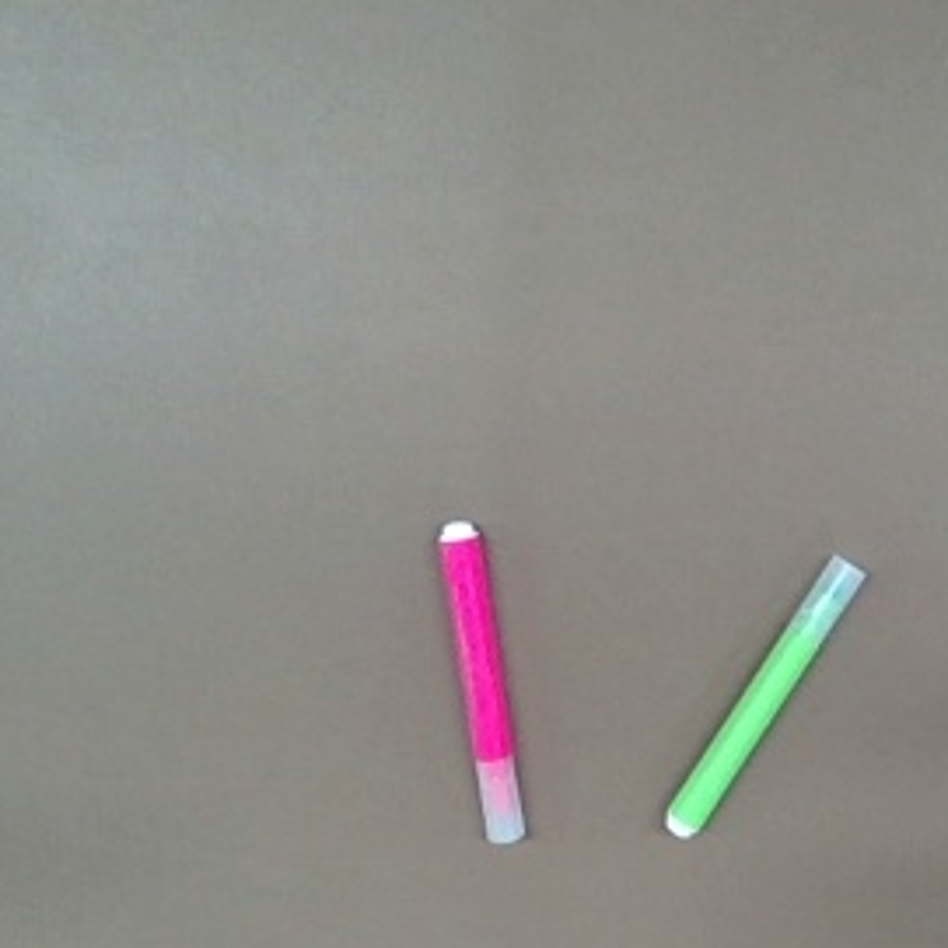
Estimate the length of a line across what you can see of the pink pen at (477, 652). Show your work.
Physical size ≈ 13.4 cm
Edges: (459, 522), (504, 840)
Size in pixels = sqrt((504 - 459)^2 + (840 - 522)^2) = 321 px
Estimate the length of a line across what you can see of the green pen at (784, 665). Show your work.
Physical size ≈ 13.2 cm
Edges: (674, 835), (850, 565)
Size in pixels = sqrt((850 - 674)^2 + (835 - 565)^2) = 322 px
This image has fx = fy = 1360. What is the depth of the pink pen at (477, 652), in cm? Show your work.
Distance from the camera = focal length * physical size / size in pixels = 1360 * 13.4 / 321 = 56.8 cm
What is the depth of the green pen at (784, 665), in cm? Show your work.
Distance from the camera = focal length * physical size / size in pixels = 1360 * 13.2 / 322 = 55.8 cm
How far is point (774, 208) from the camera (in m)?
0.53
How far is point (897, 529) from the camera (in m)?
0.55
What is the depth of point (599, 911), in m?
0.58
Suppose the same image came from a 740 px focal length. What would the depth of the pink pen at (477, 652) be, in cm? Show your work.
Distance from the camera = focal length * physical size / size in pixels = 740 * 13.4 / 321 = 30.9 cm
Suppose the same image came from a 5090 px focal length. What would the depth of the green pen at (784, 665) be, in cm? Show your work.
Distance from the camera = focal length * physical size / size in pixels = 5090 * 13.2 / 322 = 208.7 cm
